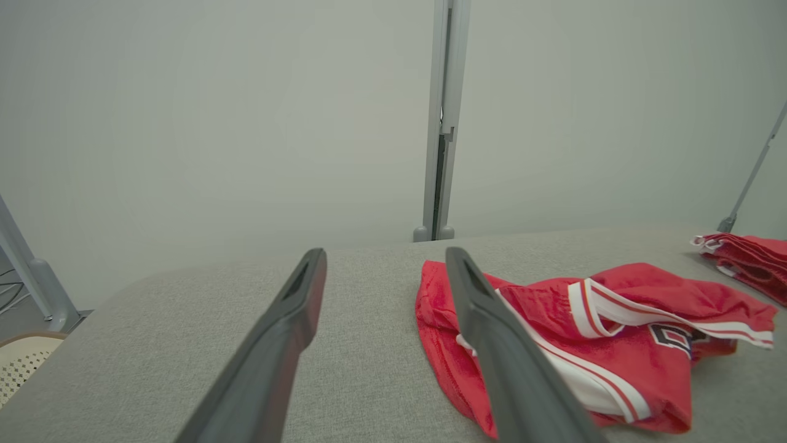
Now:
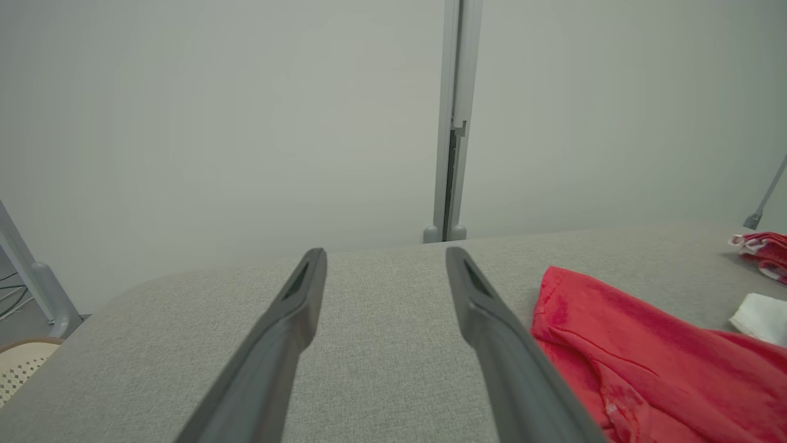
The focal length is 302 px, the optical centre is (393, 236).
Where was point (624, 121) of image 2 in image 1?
[603, 128]
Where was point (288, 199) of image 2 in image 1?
[283, 199]
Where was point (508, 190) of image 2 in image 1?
[494, 192]
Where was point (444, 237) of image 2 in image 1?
[433, 237]
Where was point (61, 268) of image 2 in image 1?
[60, 265]
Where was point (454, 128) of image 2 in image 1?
[442, 133]
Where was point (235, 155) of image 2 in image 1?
[232, 156]
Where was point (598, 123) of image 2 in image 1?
[579, 130]
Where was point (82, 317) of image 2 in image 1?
[80, 313]
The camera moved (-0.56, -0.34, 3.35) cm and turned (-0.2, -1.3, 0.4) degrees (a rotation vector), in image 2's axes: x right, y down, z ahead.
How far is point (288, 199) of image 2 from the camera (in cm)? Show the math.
Match in image 1: (283, 199)
Lens distortion: small
Corrected for the turn = (283, 199) rotated by (0.2, 1.3, -0.4) degrees = (290, 199)
Disparity in x = 290 - 288 = 2 px, too small to triangulate
Estimated depth ≈ 70.6 cm
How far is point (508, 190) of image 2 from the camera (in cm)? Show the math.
Match in image 1: (494, 192)
Lens distortion: small
Corrected for the turn = (494, 192) rotated by (0.2, 1.3, -0.4) degrees = (501, 190)
Disparity in x = 501 - 508 = -7 px, too small to triangulate
Estimated depth ≈ 77.6 cm
